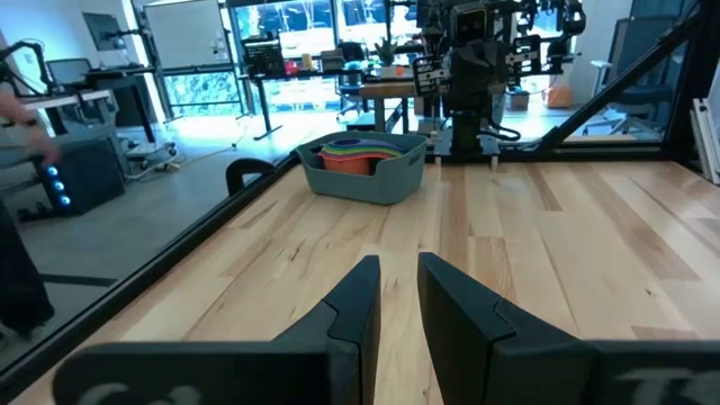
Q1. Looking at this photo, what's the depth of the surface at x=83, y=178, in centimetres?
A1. Approximately 314.9cm.

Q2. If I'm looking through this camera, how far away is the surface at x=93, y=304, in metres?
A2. Around 0.366m.

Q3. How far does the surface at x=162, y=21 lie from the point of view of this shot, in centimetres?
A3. About 429.1cm from the camera.

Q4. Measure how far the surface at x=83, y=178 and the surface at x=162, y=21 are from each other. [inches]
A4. Around 89.0in, point to point.

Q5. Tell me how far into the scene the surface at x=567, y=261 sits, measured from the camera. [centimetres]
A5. The camera is 40.7cm from the surface at x=567, y=261.

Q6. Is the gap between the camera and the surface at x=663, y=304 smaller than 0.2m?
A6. No

